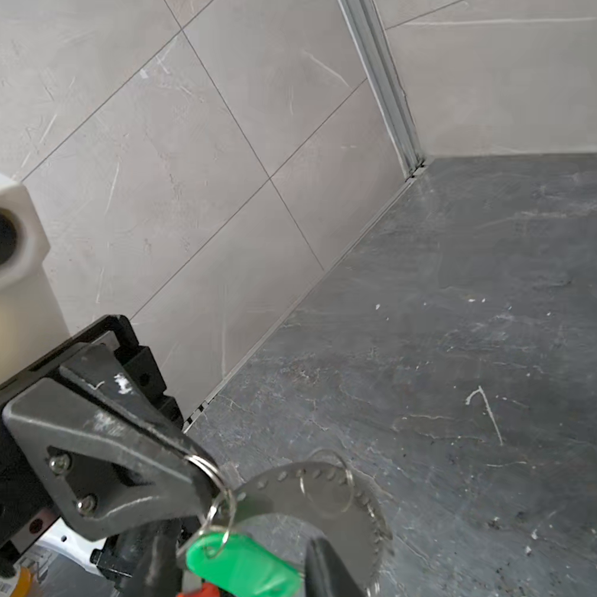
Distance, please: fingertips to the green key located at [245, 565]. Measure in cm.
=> 3.4 cm
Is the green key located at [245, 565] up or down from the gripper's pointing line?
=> down
